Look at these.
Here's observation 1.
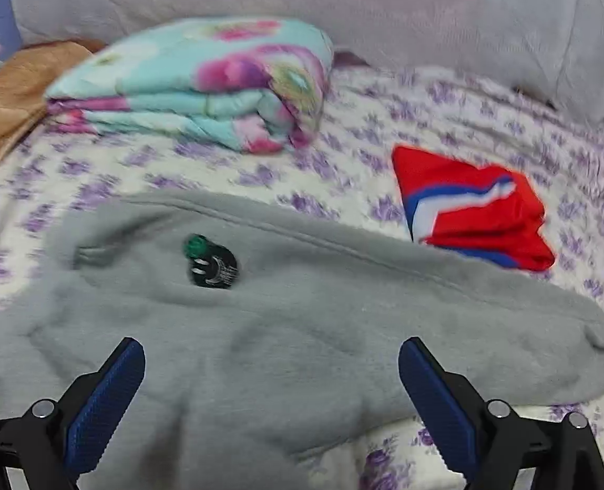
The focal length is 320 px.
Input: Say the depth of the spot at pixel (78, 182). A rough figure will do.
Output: 311 mm.
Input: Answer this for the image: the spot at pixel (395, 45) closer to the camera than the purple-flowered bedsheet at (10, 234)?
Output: No.
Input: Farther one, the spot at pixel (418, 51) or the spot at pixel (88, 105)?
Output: The spot at pixel (418, 51).
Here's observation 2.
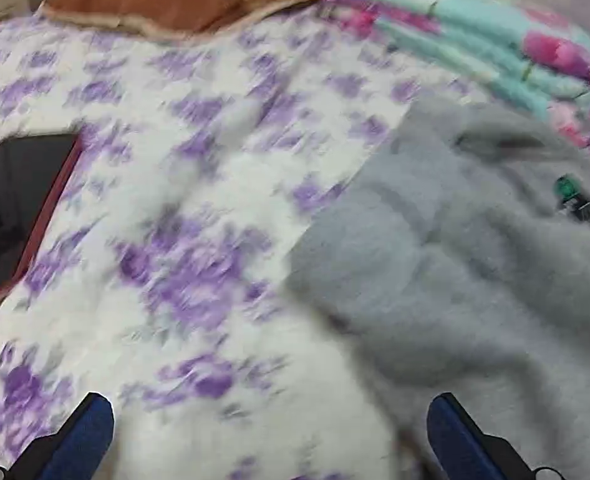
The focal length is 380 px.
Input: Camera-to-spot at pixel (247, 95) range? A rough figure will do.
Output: 266 mm.
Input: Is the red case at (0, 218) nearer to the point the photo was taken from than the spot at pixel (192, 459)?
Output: No.
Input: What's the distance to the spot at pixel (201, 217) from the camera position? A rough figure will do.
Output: 187 mm.
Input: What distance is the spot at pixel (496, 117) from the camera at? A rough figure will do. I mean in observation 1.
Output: 587 mm.
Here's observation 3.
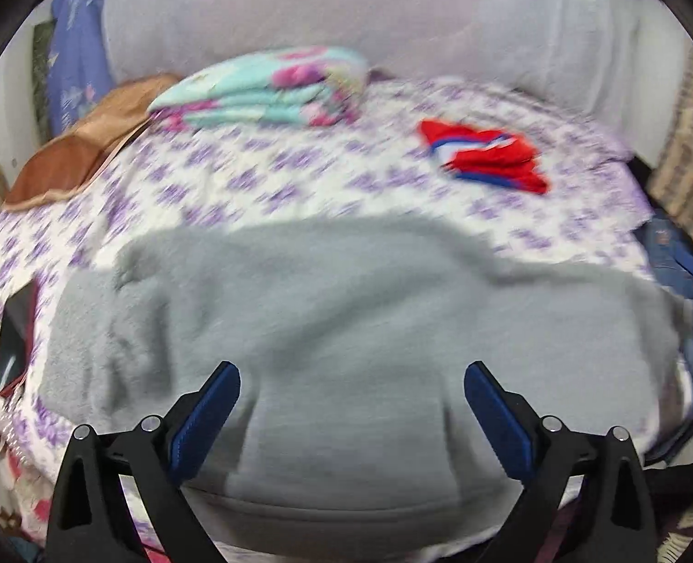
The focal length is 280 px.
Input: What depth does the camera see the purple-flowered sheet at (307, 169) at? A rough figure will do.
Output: 326 mm.
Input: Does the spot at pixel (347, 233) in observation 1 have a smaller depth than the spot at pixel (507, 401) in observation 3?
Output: No.
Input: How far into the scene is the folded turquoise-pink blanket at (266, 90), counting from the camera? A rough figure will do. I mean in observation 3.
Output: 414 mm.
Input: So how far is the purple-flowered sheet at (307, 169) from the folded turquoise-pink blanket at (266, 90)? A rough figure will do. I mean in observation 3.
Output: 249 mm.
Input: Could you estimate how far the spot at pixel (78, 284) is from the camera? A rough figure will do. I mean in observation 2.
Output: 142 mm.
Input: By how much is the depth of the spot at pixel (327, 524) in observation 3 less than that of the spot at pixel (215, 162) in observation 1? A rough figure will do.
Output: 279 mm.
